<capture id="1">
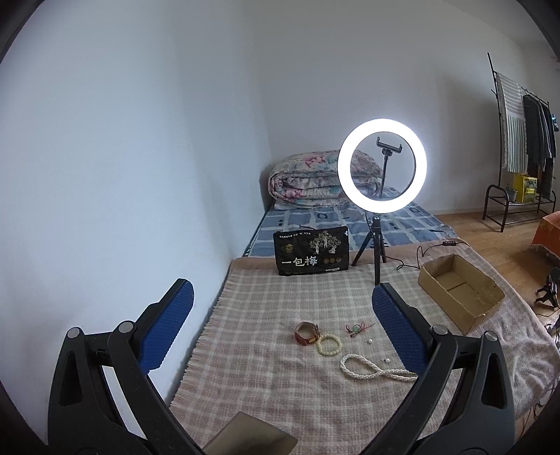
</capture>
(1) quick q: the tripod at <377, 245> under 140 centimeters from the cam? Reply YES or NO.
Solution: YES
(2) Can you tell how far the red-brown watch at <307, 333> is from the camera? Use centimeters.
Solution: 45.3 centimeters, roughly.
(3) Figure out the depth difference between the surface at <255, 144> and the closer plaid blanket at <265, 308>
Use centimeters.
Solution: That's about 70.5 centimeters.
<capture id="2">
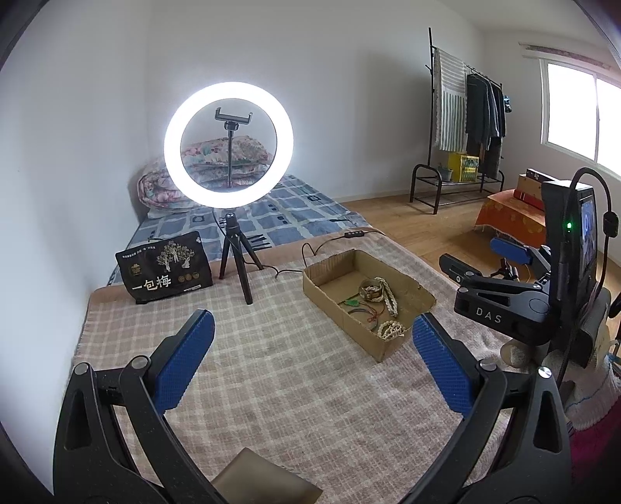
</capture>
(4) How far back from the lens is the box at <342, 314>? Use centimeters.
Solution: That's 41.7 centimeters.
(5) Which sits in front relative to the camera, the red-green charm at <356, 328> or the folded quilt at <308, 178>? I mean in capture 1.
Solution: Closer: the red-green charm
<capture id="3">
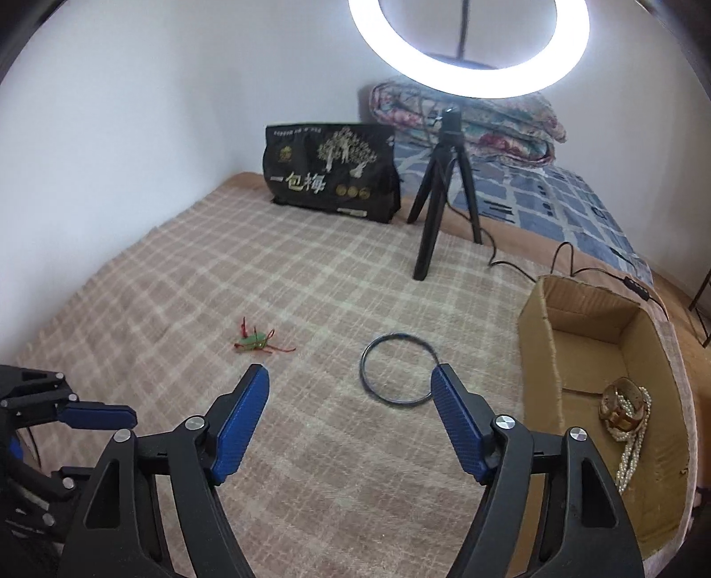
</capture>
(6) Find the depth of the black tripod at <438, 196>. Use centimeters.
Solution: Somewhere near 28.9 centimeters.
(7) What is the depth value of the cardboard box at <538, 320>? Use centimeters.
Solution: It's about 18.8 centimeters away.
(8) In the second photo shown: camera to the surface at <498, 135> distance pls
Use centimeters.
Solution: The surface at <498, 135> sits about 154.7 centimeters away.
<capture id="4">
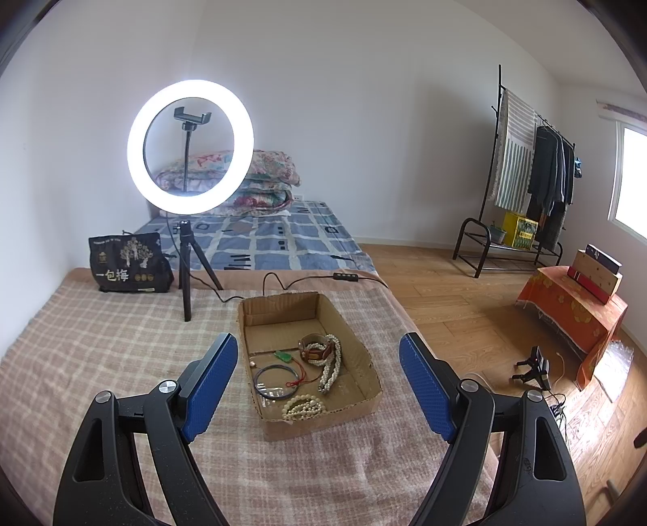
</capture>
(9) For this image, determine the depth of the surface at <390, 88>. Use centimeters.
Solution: Approximately 135.8 centimeters.
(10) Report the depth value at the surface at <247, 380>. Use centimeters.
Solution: 35.1 centimeters from the camera.
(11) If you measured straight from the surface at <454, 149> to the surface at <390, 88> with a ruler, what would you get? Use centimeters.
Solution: It comes to 71.1 centimeters.
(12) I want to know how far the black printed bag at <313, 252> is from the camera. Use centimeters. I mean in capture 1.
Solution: 66.1 centimeters, roughly.
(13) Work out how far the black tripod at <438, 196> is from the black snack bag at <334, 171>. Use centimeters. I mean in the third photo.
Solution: It comes to 17.8 centimeters.
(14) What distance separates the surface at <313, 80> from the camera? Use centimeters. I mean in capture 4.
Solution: I'd estimate 129.1 centimeters.
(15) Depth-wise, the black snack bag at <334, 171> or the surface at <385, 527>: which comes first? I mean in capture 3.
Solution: Looks like the surface at <385, 527>.
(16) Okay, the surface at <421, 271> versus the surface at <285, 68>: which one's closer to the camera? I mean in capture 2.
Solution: the surface at <421, 271>
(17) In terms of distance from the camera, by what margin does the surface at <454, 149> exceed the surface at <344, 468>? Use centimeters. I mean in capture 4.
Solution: Roughly 137.6 centimeters farther from the camera.
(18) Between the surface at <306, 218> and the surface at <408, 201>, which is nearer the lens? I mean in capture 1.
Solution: The surface at <408, 201> is closest.
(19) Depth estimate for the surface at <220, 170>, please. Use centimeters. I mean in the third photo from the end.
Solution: Depth: 110.7 centimeters.
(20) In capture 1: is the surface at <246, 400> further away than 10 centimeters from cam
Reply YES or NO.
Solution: YES
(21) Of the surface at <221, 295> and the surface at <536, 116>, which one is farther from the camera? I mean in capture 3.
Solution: The surface at <536, 116>, by depth.
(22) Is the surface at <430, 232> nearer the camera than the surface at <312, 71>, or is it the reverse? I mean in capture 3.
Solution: The surface at <430, 232>, I think.
